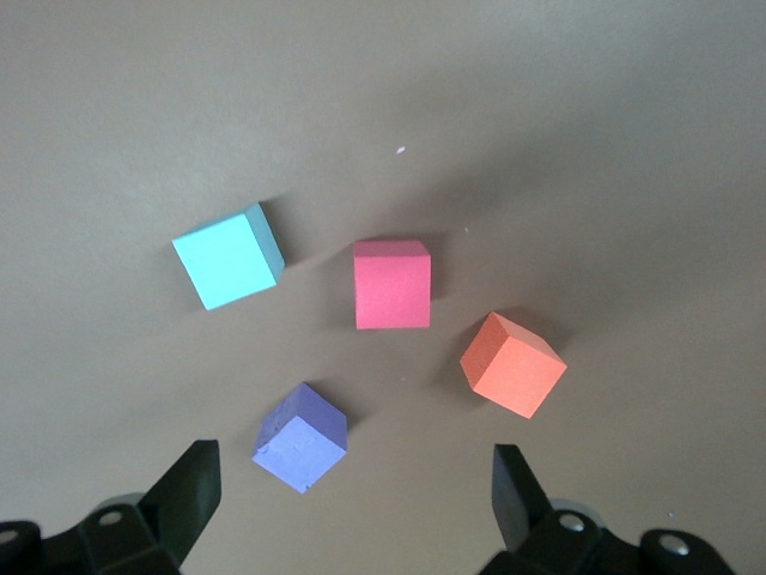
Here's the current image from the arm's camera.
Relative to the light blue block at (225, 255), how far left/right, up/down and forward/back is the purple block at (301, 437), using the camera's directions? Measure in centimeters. Right by 4.5 centimeters, down by 15.5 centimeters, forward by 6.1 centimeters
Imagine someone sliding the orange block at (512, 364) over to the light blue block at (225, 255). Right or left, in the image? Left
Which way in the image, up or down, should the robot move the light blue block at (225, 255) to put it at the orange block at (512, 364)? Down
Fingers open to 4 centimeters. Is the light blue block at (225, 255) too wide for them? Yep
